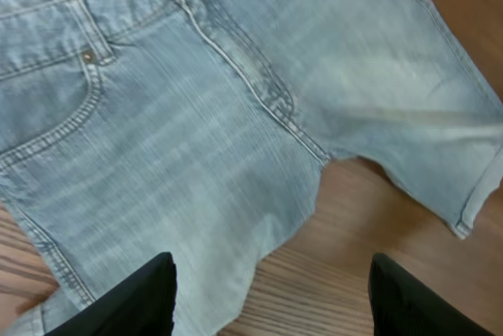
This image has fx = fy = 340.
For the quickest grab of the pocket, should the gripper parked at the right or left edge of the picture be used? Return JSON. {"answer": "left"}
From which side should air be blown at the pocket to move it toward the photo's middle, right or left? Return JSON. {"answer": "left"}
